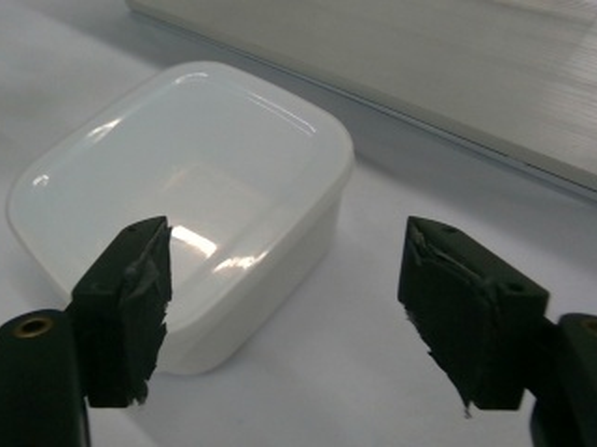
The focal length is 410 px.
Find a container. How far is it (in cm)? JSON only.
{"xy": [211, 153], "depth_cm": 17.6}
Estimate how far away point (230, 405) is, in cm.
17.5
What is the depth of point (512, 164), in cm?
22.2
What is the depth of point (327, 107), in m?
0.269
